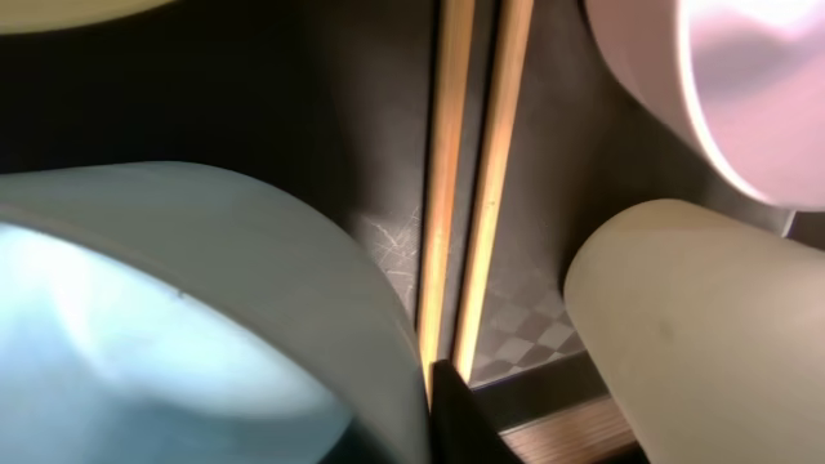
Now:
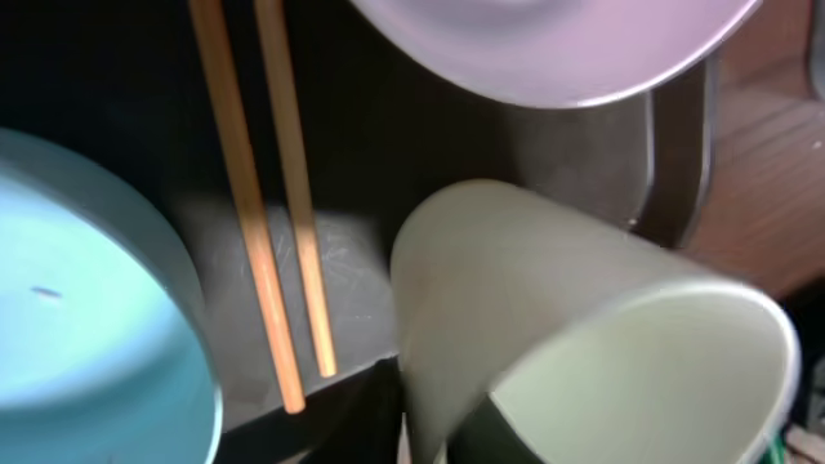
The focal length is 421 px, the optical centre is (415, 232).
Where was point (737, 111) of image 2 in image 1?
out of view
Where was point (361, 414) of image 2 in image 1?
on the gripper
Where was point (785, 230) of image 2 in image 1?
out of view
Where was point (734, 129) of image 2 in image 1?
out of view
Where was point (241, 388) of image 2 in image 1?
hidden
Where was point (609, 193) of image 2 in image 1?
hidden
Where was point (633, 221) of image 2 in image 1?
hidden
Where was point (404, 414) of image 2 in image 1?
on the gripper
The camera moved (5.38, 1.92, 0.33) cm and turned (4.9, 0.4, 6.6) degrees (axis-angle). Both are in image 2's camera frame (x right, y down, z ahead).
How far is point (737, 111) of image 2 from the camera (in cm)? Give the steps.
In image 1: out of view, so can't triangulate
Depth by eye ≈ 16.7 cm
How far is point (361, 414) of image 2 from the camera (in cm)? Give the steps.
In image 1: it moves with the camera, so can't triangulate
Depth by eye ≈ 7.0 cm
